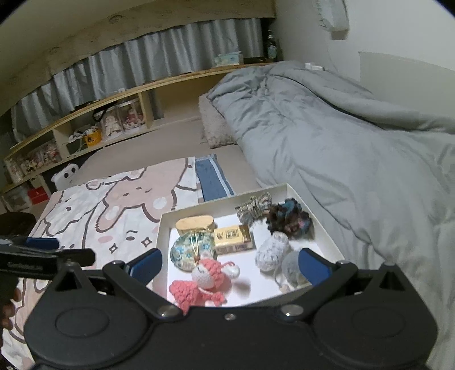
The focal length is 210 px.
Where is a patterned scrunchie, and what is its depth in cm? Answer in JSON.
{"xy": [253, 209], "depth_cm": 47.3}
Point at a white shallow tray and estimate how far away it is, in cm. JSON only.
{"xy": [323, 241], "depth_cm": 37.0}
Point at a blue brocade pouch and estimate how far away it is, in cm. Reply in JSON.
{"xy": [190, 250], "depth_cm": 40.3}
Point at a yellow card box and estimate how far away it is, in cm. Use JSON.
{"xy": [232, 239], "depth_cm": 41.5}
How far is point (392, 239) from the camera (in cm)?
23.7
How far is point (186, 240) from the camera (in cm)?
43.4
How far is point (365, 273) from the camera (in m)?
0.076
